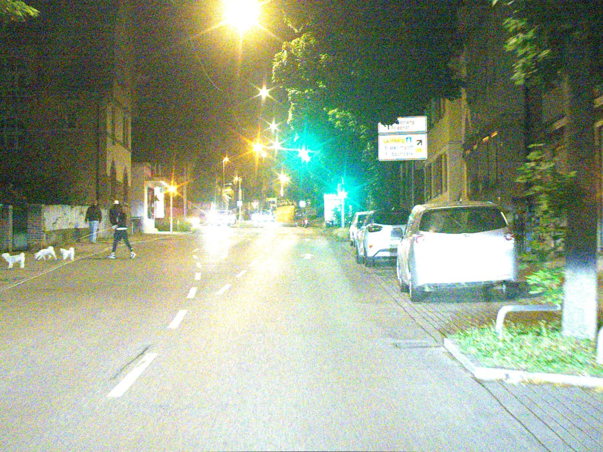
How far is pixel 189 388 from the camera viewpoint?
11.0 m

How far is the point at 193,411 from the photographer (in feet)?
32.0

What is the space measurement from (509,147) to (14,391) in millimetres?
27868

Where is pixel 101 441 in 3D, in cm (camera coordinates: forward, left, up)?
(847, 131, -140)

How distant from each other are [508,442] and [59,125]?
5599cm

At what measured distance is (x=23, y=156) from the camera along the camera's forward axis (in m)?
52.1

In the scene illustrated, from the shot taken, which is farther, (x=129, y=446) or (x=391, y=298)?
(x=391, y=298)

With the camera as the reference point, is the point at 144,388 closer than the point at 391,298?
Yes

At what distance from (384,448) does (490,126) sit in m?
33.2

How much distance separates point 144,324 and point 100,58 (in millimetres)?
47715

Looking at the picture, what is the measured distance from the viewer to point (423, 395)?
10.5 meters

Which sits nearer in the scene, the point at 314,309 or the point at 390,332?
the point at 390,332

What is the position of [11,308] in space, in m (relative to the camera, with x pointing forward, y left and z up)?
(19.42, 4.36, -1.24)

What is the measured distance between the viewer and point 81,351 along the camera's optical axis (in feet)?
44.5

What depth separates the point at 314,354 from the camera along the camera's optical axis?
43.9 ft

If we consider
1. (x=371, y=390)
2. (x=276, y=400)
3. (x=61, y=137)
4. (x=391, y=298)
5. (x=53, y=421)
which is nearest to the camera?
(x=53, y=421)

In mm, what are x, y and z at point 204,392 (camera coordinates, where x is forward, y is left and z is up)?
(10753, 805, -1375)

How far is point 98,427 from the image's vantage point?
9.00 m

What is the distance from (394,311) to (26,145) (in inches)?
1819

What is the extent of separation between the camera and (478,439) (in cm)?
852

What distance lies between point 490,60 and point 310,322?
2507 cm

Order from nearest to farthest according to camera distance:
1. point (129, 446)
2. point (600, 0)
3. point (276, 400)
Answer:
point (129, 446), point (276, 400), point (600, 0)

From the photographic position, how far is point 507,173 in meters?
38.3
